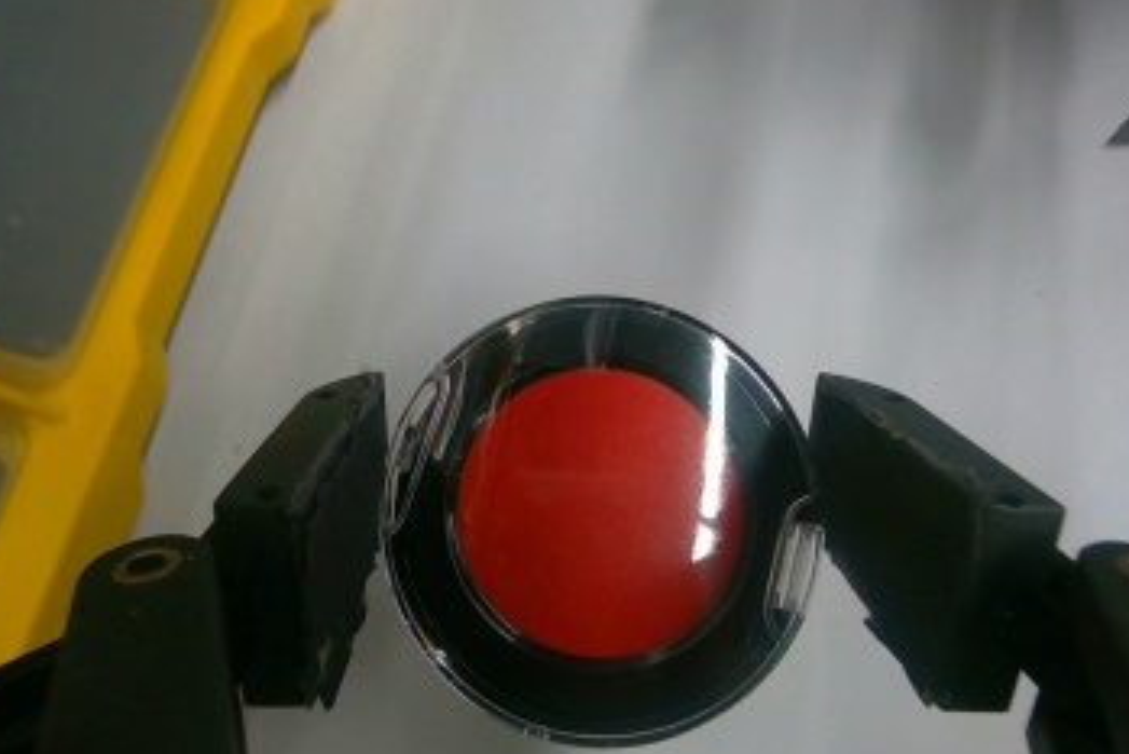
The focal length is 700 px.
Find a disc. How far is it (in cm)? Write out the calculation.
Position in the image: (596, 519)
Edge pixels: (498, 410), (701, 614)
Apparent size = √((701 - 498)² + (614 - 410)²) = 288 px
True size ≈ 3.4 cm
Depth = focal length × true size / apparent size = 700 × 3.4 / 288 = 8.3 cm
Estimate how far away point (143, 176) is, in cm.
15.5
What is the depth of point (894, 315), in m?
0.18
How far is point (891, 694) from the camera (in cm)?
15.3
